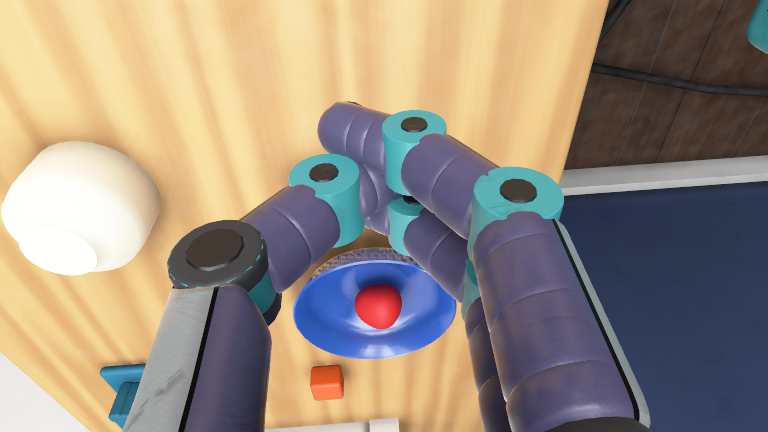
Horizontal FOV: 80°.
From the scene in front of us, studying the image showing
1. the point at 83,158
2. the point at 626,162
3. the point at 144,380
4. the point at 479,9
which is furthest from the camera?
the point at 626,162

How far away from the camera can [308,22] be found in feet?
1.111

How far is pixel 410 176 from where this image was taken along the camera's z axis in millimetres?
90

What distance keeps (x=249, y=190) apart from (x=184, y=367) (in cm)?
39.3

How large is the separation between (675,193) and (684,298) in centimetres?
43.2

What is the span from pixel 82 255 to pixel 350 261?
0.745ft

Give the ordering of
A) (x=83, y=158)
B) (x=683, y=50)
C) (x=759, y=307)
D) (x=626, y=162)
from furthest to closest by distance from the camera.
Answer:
(x=626, y=162) > (x=683, y=50) > (x=759, y=307) > (x=83, y=158)

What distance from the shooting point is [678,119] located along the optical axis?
4.463 feet

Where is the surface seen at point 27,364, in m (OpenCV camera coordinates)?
(-0.481, 0.201, 0.615)

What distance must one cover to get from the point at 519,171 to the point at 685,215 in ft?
5.012

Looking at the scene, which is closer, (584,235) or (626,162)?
(584,235)

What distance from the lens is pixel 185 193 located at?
17.24 inches

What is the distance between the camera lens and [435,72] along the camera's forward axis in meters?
0.371

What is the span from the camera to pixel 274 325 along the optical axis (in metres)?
0.589

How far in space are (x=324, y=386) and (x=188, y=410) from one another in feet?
2.026

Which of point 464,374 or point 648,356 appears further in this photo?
point 648,356

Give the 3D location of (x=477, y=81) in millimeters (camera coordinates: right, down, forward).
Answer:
(78, -112, 378)

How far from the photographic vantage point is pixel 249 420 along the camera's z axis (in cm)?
6.3

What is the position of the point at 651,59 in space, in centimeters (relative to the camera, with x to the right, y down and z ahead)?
(72.1, -42.2, 122.8)

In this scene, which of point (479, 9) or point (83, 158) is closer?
point (479, 9)

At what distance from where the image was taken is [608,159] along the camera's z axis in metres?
1.445

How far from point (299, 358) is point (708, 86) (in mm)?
1324

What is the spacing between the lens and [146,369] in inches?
2.62
